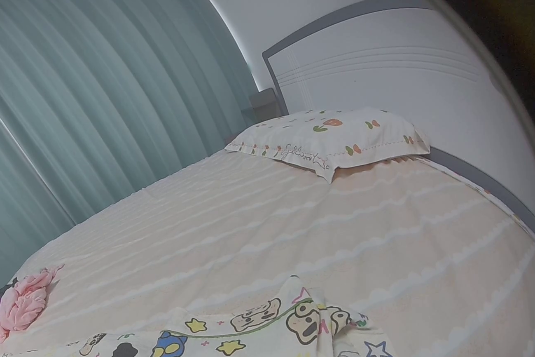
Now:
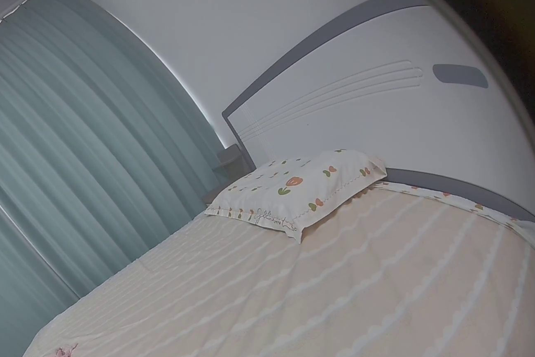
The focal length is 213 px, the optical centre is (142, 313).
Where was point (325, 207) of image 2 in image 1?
[363, 156]
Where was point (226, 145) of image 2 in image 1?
[261, 88]
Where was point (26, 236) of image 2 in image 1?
[27, 154]
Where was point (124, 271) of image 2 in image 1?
[127, 198]
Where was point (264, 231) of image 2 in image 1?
[290, 167]
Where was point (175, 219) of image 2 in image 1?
[192, 155]
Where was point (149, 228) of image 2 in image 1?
[162, 161]
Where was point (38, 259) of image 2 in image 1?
[37, 180]
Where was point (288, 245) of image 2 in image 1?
[317, 182]
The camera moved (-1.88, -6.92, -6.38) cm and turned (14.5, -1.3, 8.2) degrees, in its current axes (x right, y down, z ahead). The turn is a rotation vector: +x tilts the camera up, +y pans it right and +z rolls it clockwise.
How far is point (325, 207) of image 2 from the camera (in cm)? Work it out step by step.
Match in image 1: (363, 156)
Lens distortion: too large to triangulate
Depth ≈ 39.3 cm
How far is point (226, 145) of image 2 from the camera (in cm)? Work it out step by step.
Match in image 1: (261, 88)
Lens distortion: too large to triangulate
Depth ≈ 121.1 cm
